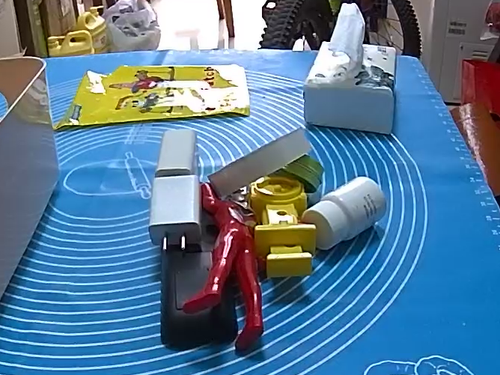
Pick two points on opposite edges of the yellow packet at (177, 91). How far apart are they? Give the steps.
Actual size ≈ 20.7 cm
Endpoints: (73, 99), (246, 86)
Size in pixels = sqrt((246 - 73)^2 + (99 - 86)^2) = 173 px
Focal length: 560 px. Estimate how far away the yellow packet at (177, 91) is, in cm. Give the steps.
Depth = focal length * actual size / size in pixels = 560 * 20.7 / 173 = 67.0 cm
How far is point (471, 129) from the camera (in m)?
0.791
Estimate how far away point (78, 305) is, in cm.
38.5
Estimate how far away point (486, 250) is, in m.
0.405
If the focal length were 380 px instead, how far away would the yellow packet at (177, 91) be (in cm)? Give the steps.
Depth = focal length * actual size / size in pixels = 380 * 20.7 / 173 = 45.5 cm
